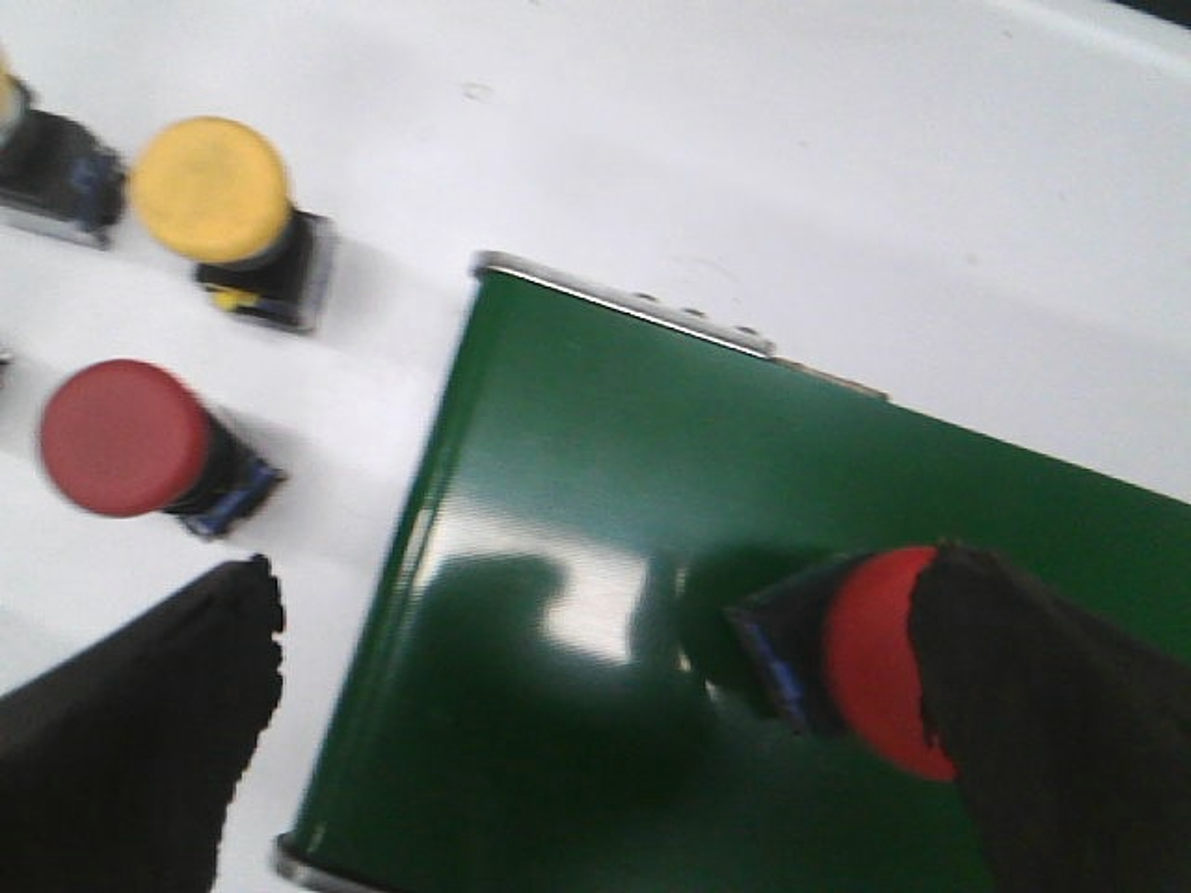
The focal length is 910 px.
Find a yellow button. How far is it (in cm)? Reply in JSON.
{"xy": [209, 190], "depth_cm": 22.6}
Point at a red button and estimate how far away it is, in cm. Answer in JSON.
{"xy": [125, 432], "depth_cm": 21.5}
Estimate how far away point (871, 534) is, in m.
0.232
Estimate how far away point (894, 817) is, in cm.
22.0
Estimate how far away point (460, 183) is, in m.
0.312
